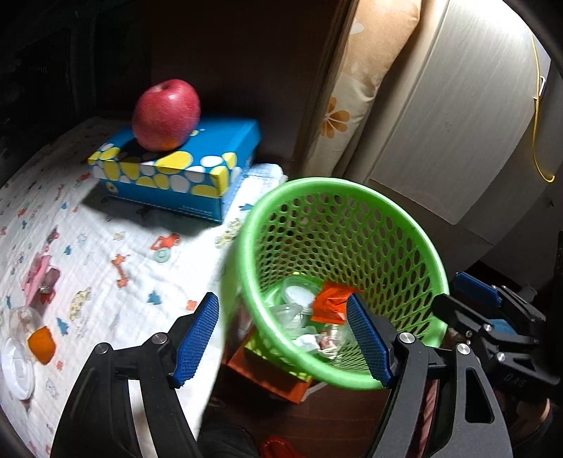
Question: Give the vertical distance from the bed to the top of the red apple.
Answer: 15.9 cm.

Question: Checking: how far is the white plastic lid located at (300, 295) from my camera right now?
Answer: 42.1 cm.

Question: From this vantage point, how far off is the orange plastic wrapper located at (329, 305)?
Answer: 35.8 cm.

